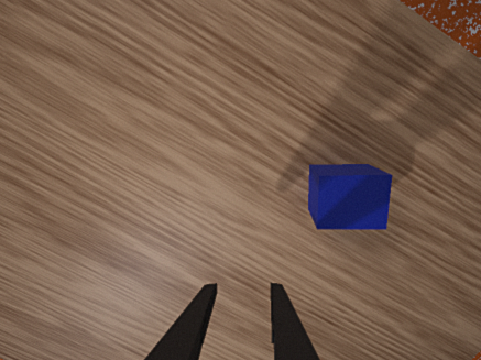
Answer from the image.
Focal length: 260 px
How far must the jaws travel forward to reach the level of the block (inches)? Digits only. 0.6
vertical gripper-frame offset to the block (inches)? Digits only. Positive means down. -1.5
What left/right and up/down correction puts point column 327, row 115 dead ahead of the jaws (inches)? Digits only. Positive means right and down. 1.7, -2.9
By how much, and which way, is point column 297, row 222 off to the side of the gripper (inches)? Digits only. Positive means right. 1.1
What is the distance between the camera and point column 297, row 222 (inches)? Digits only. 6.1
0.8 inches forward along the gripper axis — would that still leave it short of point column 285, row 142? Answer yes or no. Yes.
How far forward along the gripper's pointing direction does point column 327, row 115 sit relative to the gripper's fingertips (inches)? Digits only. 1.7
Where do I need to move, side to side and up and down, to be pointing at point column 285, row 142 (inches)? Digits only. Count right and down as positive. 0.8, -2.3
